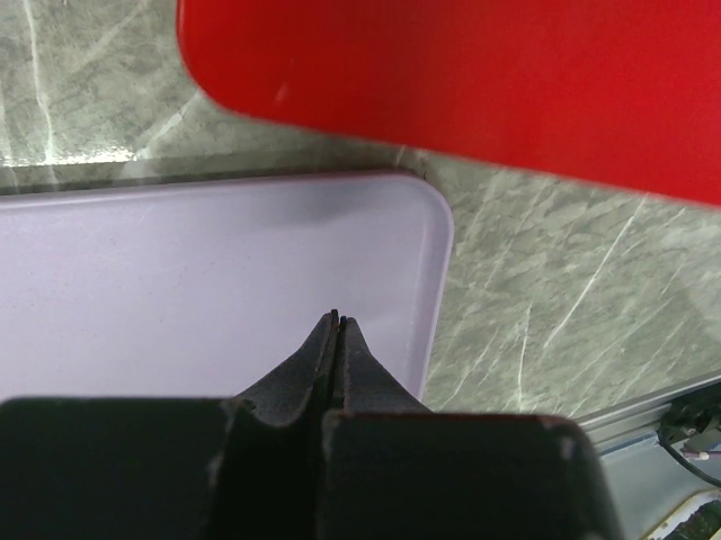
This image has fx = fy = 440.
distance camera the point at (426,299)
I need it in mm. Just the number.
227
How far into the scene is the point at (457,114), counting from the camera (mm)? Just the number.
174
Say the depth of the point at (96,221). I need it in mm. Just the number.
158
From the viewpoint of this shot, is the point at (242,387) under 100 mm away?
No.
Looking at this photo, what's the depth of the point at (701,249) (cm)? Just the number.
29.3
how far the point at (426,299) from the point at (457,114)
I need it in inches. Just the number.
3.7
